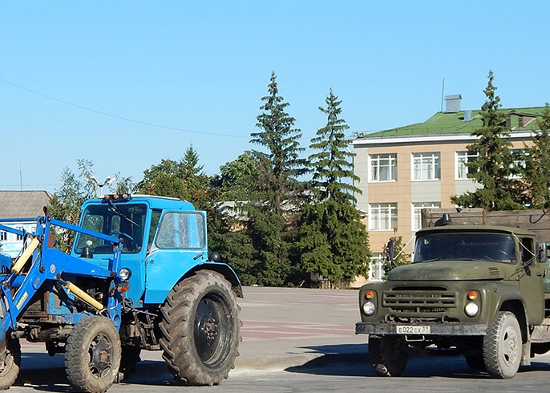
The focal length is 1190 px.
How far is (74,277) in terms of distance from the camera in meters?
15.3

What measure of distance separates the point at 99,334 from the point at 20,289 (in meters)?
1.16

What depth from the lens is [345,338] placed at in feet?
82.8

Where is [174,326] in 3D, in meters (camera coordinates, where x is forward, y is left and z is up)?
(15.39, 1.30, -1.68)

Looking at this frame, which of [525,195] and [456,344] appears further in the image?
[525,195]

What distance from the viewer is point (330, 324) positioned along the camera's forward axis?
3218 centimetres

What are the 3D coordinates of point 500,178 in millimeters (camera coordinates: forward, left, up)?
(73618, -13805, 1114)

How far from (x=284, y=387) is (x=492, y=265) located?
3.86 meters

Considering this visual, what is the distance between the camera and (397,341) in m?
18.2

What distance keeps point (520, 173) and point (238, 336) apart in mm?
58690

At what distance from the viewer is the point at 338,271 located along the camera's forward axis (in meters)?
80.2

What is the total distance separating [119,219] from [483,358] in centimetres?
559

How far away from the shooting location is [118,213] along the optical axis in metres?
15.9

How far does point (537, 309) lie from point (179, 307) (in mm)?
5955

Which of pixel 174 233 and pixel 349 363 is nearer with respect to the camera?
pixel 174 233

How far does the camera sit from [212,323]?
16337mm

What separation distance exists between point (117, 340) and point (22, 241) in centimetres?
174

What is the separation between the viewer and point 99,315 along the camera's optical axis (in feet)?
48.8

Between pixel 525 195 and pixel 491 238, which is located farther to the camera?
pixel 525 195

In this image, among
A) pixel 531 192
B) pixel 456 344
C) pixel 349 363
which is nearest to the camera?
pixel 456 344

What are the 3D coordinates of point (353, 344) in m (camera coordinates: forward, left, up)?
(23.75, -1.56, -2.92)

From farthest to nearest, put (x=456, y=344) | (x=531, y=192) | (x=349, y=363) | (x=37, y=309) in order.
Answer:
1. (x=531, y=192)
2. (x=349, y=363)
3. (x=456, y=344)
4. (x=37, y=309)

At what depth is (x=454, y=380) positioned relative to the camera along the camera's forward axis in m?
17.7
